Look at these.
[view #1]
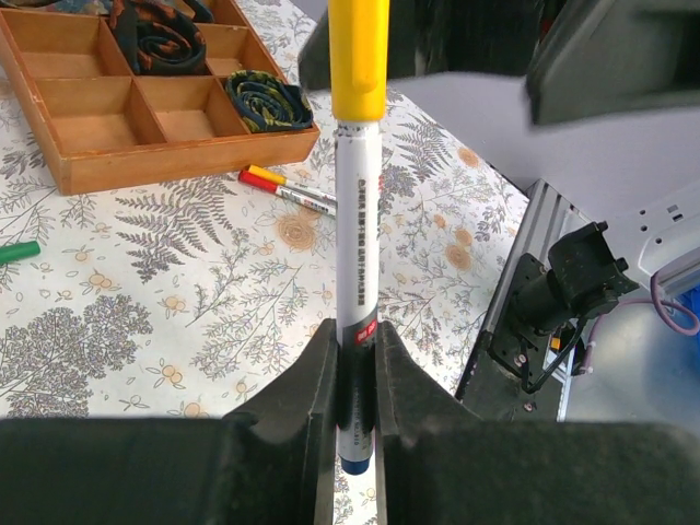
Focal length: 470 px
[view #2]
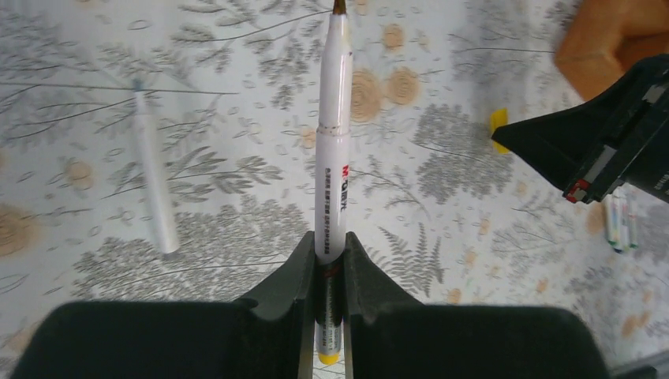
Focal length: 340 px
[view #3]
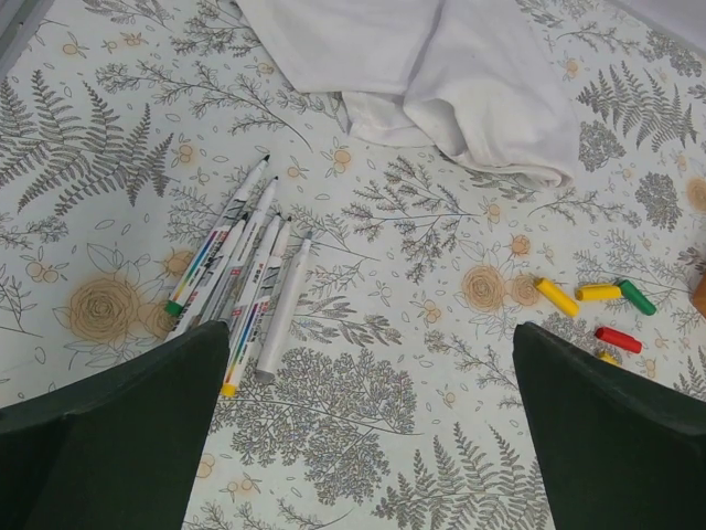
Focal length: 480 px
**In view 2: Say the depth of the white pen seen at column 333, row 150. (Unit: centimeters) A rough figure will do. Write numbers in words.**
Nine centimetres

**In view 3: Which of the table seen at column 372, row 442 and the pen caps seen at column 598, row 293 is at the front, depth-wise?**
The table

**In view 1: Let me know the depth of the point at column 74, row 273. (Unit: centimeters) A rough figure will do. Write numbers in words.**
Thirty-eight centimetres

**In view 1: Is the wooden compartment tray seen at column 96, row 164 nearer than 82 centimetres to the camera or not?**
Yes

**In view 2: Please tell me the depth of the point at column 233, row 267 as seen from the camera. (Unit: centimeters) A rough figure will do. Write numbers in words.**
Twenty-five centimetres

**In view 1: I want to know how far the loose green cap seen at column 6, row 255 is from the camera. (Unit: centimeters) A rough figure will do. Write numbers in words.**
Thirty-six centimetres

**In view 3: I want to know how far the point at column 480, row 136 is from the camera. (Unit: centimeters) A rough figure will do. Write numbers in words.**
Thirty-eight centimetres

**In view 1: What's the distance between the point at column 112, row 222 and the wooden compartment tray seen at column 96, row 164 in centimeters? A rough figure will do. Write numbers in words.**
Five centimetres

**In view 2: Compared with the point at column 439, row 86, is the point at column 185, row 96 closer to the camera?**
Yes

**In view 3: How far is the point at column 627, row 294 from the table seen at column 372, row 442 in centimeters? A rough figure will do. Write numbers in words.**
Twenty-seven centimetres

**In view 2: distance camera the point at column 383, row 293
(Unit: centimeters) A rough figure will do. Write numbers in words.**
Eight centimetres

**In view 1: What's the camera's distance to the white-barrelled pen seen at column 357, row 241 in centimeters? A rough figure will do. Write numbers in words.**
Ten centimetres

